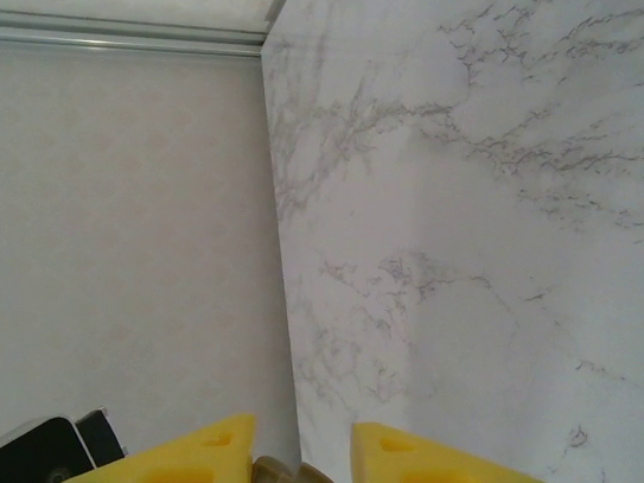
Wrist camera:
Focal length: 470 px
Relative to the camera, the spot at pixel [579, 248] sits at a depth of 22.2 cm.
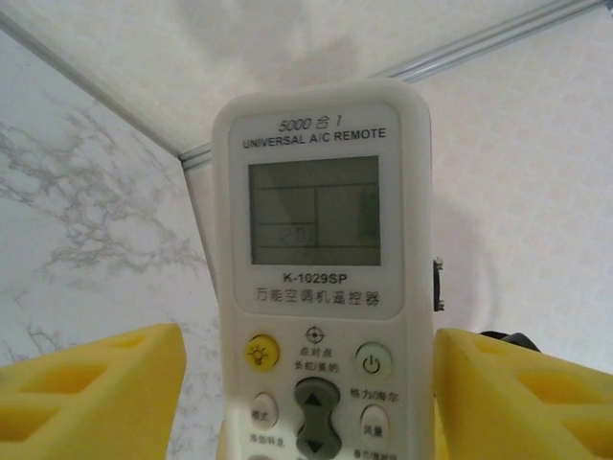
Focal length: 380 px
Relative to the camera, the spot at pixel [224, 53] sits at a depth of 58.5 cm.
